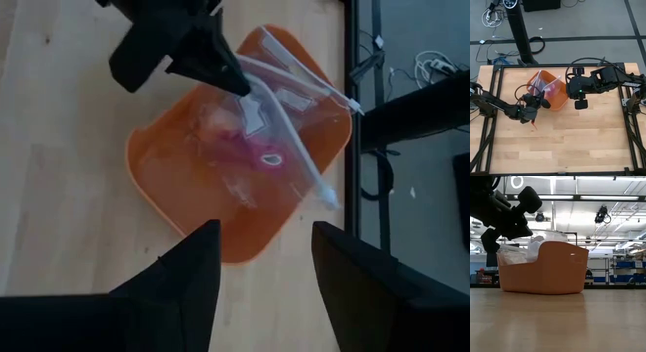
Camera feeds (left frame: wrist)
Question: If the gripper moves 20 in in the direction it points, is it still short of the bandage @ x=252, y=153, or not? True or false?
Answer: False.

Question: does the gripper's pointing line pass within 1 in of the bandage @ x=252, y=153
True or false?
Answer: False.

